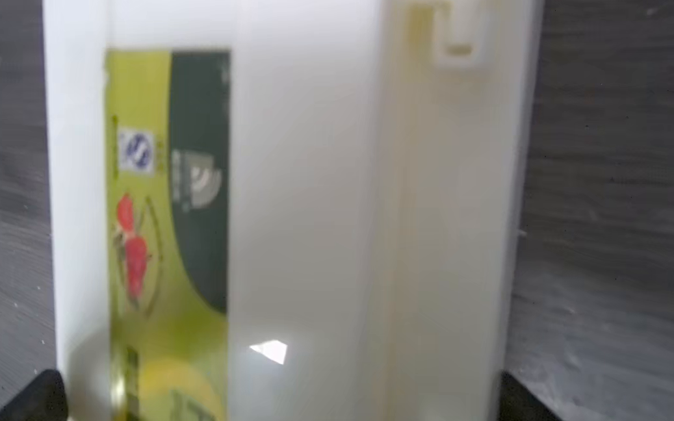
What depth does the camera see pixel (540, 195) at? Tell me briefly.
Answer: Roughly 0.131 m.
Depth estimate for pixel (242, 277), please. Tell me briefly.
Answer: Depth: 0.067 m.
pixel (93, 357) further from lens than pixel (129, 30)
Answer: yep
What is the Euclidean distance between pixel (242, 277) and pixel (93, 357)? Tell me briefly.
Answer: Best guess: 0.043 m.
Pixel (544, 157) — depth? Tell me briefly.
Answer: Pixel (544, 157) sits about 0.128 m away.
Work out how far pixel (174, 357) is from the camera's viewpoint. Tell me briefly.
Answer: About 0.077 m.
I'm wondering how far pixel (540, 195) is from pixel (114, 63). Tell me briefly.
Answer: Estimated: 0.115 m.
